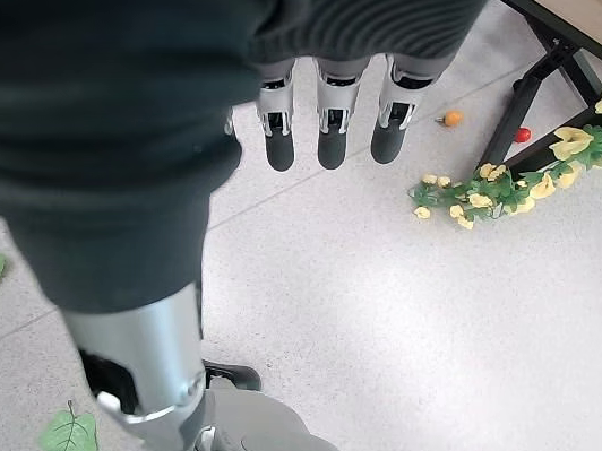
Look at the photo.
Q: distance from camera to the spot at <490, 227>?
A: 706 millimetres.
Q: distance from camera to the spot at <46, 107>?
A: 44 millimetres.
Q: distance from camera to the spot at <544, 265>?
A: 698 millimetres.
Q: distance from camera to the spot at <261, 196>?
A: 644 millimetres.
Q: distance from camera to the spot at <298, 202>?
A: 653 millimetres.
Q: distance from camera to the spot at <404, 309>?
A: 619 millimetres.
